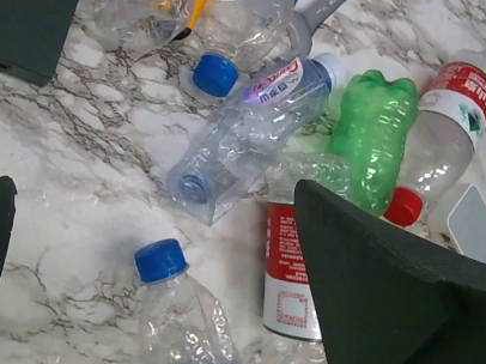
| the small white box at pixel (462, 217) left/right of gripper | right |
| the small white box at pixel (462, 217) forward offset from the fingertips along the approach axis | 150mm |
